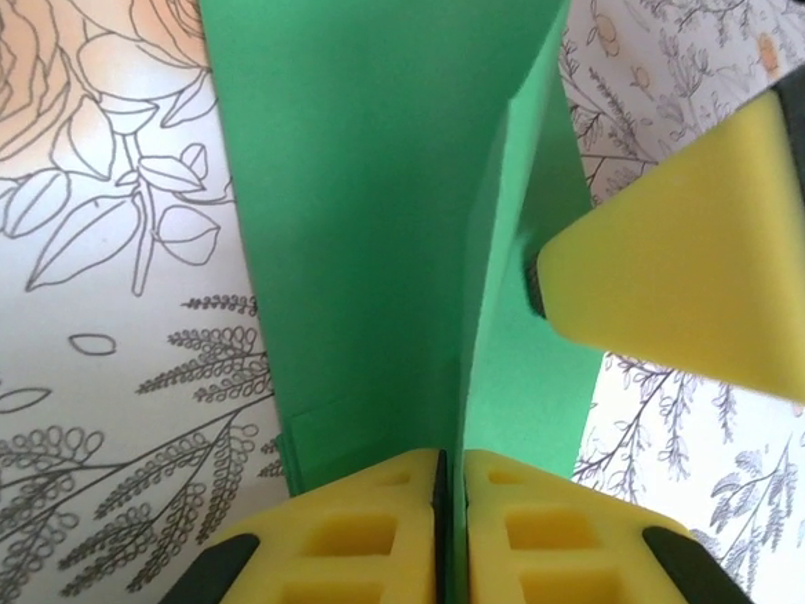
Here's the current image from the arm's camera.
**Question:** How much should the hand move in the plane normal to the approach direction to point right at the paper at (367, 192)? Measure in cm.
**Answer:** left by 1.5 centimeters, then up by 4.2 centimeters

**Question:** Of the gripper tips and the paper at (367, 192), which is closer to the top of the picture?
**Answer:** the paper at (367, 192)

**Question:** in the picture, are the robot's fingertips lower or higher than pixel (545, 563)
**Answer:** higher

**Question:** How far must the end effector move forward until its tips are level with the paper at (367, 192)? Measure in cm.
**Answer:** 2.6 centimeters

